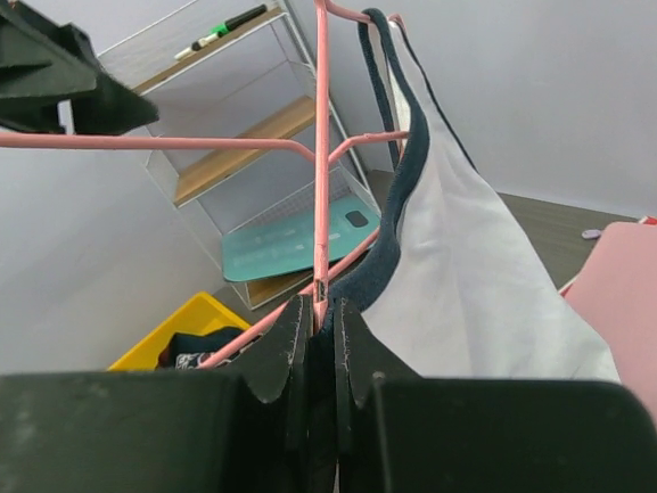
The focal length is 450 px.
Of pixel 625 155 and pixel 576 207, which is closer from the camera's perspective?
pixel 625 155

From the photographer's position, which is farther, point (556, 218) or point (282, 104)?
point (282, 104)

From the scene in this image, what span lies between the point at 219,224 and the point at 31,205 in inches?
13.30

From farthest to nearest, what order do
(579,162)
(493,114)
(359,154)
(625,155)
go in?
(359,154) > (493,114) > (579,162) > (625,155)

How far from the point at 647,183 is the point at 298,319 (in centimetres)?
61.2

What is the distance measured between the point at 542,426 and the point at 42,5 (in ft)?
3.12

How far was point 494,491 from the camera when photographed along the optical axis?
2.9 cm

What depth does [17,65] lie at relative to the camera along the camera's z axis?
0.29 m

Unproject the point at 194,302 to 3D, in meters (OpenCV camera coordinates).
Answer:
(-0.250, 0.104, 0.830)

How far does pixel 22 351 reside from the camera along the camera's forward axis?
0.81 metres

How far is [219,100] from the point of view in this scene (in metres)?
0.85

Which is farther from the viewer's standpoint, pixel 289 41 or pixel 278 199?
pixel 278 199

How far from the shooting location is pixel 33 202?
76.6 cm

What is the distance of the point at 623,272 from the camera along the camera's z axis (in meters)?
0.50

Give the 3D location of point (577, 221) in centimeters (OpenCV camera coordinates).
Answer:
(35.8, -3.6, 63.2)

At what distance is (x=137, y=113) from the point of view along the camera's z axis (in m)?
0.36

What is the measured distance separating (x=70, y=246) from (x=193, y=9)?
48.9 centimetres

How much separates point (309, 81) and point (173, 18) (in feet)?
0.90

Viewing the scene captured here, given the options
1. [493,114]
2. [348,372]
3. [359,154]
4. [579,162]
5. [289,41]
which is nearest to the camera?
[348,372]

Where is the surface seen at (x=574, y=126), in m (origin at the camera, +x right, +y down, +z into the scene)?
(0.328, -0.159, 0.588)

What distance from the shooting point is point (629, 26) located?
0.47 meters

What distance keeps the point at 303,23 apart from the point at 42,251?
0.66 meters

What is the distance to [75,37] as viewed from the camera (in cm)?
37.1
